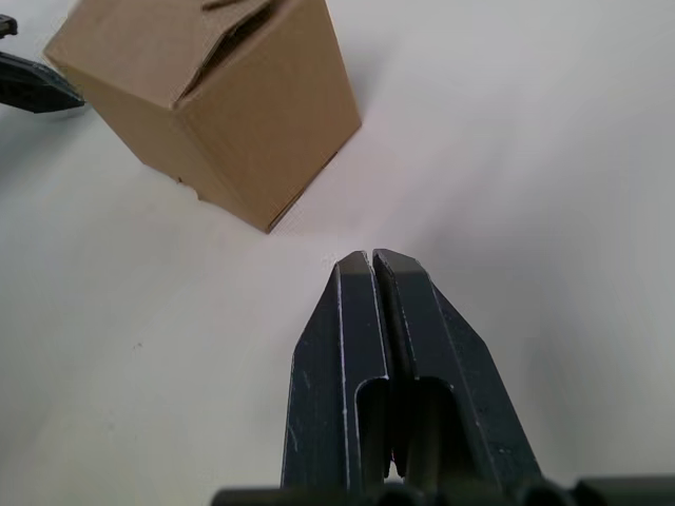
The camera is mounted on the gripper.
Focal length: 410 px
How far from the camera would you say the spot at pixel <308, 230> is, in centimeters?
16.4 centimeters.
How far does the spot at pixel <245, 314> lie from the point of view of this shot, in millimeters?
151 millimeters.
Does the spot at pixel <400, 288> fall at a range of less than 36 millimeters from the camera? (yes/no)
No.
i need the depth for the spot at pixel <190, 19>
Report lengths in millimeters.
134 millimeters.
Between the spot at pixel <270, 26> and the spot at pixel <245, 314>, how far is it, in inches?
3.8 inches.
